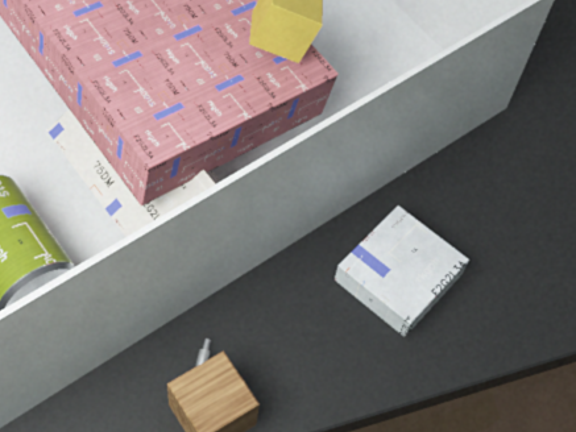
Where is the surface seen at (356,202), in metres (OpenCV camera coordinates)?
(0.063, -0.013, 0.916)

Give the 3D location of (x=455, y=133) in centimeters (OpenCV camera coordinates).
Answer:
(15.9, -7.9, 94.7)

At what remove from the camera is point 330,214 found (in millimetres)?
896

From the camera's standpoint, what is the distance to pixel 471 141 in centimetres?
96.2

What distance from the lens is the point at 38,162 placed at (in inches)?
35.84

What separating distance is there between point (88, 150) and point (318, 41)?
0.278 m

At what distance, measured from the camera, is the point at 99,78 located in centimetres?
79.4

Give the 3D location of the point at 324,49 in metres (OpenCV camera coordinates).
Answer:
(0.038, -0.170, 1.003)

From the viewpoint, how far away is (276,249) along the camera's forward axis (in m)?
0.877

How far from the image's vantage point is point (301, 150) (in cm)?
75.5

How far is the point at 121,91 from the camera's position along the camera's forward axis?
31.17 inches

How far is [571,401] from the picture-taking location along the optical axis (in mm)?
1843

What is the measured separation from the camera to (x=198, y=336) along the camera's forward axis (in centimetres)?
83.9
